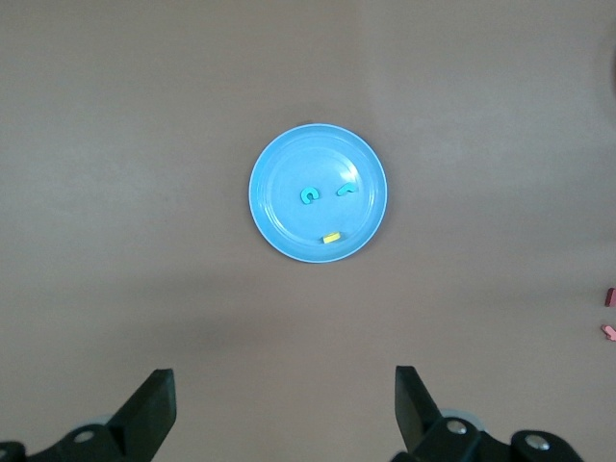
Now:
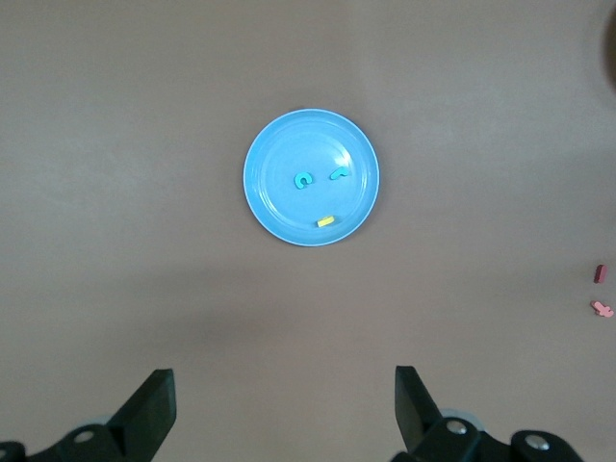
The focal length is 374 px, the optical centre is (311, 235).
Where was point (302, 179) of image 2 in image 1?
[309, 194]
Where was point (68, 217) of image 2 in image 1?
[69, 227]
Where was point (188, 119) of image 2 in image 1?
[194, 131]
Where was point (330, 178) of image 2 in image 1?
[337, 194]
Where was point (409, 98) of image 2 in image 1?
[418, 115]
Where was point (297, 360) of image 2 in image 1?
[299, 379]
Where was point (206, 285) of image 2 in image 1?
[207, 300]
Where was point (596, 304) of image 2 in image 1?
[607, 328]
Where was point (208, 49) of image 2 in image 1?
[216, 61]
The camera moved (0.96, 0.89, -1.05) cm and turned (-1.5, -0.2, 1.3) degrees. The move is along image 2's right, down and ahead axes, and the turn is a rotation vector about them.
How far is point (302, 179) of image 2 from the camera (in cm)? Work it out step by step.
Match in image 1: (309, 194)
Lens distortion: small
Corrected for the turn = (309, 194) rotated by (1.5, 0.2, -1.3) degrees = (309, 184)
Disparity in x = 309 − 302 = 7 px, too small to triangulate
Depth by eye ≈ 55.8 cm
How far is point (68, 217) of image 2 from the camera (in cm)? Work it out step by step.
Match in image 1: (69, 227)
Lens distortion: small
Corrected for the turn = (69, 227) rotated by (1.5, 0.2, -1.3) degrees = (70, 223)
Disparity in y = 223 − 217 = 6 px, too small to triangulate
Depth by eye ≈ 58.3 cm
